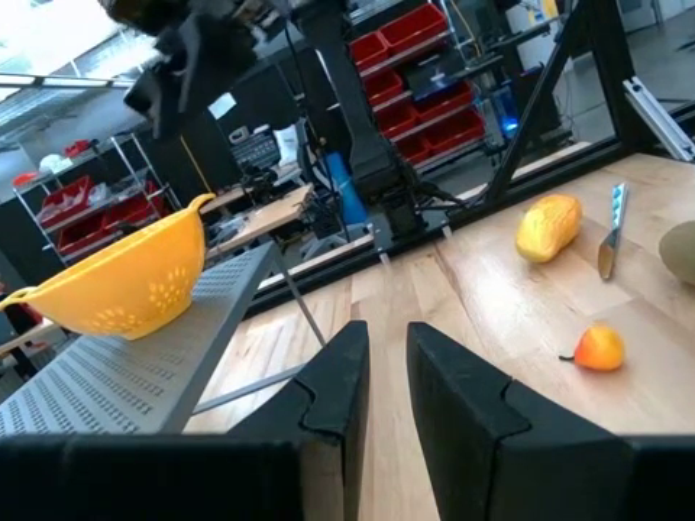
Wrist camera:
Because of the yellow colander, which side of the frame is the safe lane, right or left? Right.
Would it be wrong to say the yellow colander is in the right half of the picture? Yes.
